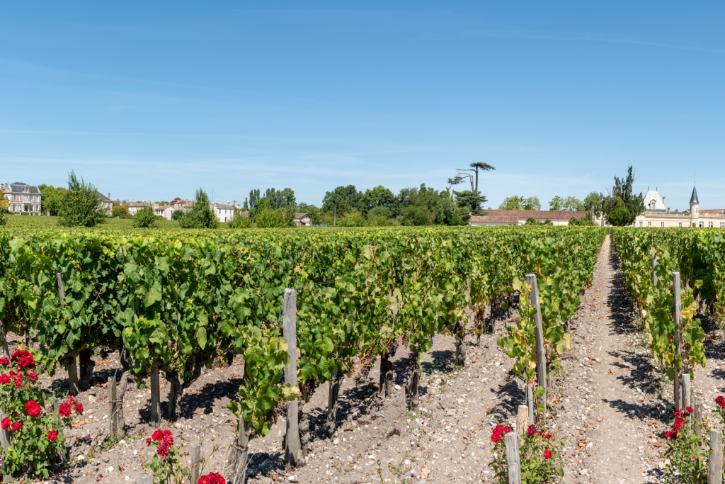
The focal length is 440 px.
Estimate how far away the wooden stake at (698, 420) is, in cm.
436.3
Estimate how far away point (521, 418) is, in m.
4.082
